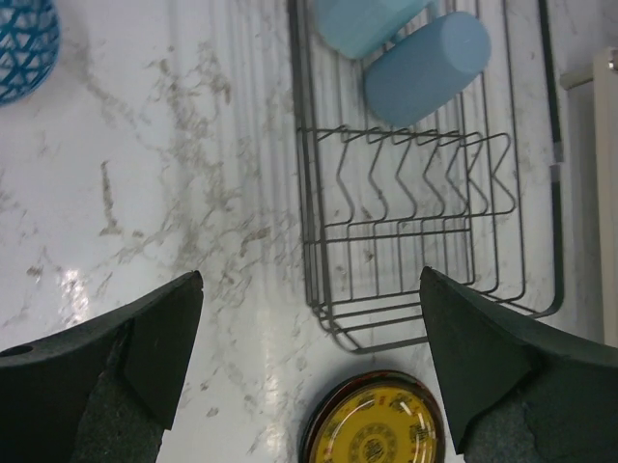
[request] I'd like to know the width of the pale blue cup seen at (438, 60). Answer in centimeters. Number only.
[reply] 7
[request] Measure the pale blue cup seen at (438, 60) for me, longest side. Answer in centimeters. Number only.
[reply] 12
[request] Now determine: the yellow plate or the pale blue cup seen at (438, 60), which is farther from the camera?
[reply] yellow plate
